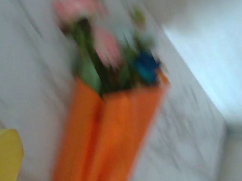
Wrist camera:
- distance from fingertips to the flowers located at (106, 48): 31.0 centimeters
